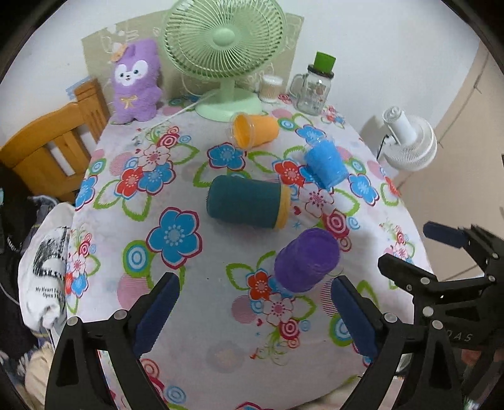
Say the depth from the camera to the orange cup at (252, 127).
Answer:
About 31 centimeters.
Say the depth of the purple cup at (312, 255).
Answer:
About 19 centimeters.
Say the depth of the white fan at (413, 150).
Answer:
About 54 centimeters.
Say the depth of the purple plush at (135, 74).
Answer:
About 29 centimeters.
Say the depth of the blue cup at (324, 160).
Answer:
About 31 centimeters.
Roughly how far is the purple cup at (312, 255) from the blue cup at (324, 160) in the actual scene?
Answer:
It's about 19 centimeters.
